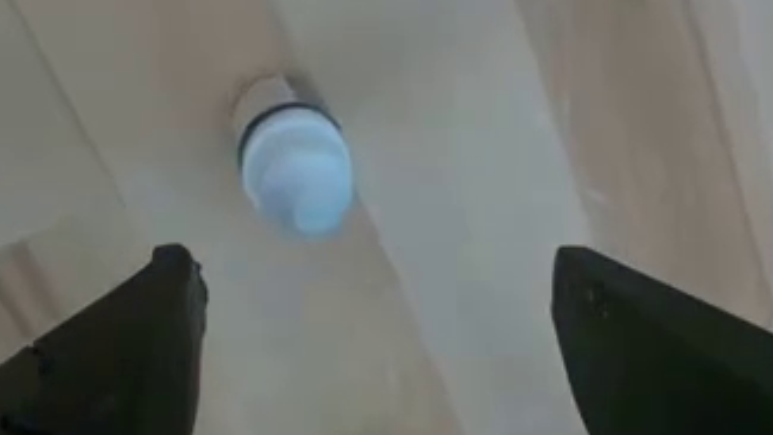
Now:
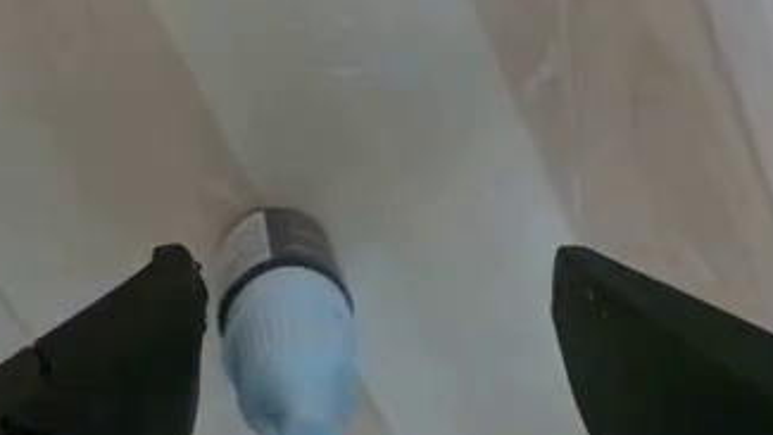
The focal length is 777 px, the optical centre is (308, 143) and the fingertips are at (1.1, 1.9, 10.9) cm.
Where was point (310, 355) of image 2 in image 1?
[314, 165]
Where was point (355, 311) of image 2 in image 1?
[350, 153]
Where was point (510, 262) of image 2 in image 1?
[497, 142]
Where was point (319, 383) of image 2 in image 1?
[321, 184]
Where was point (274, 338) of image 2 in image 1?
[285, 154]
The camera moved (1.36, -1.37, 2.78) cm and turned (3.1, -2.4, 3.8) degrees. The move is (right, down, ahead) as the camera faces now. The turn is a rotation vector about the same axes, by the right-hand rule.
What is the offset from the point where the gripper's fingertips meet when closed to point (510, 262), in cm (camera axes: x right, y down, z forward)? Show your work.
Same point in image 1: (497, 142)
Lens distortion: small
With the camera's turn undone = (497, 142) rotated by (-3.1, 2.4, -3.8) degrees = (533, 171)
Shift in y = 171 - 262 = -91 px
Pixels from centre = 171 - 143 = 28 px
Depth = (focal length * move down - pixels from centre * move ahead) / shift = (777 * (-1.37) - 28 * 2.78) / (-91) = (-1064.49 - 77.84) / (-91) = -1142.33 / (-91) = 12.6 cm
Right of the camera = (x - centre x) * depth / focal length = (510 - 308) * 12.6 / 777 = 3.3 cm
Down from the camera = (y - centre y) * depth / focal length = (262 - 143) * 12.6 / 777 = 1.9 cm
Offset = (right, down, depth) - fingertips = (3.3, 1.9, 12.6) - (1.1, 1.9, 10.9) = (2.2, 0.0, 1.7) cm
Would closing now pinch that exact spot? maybe
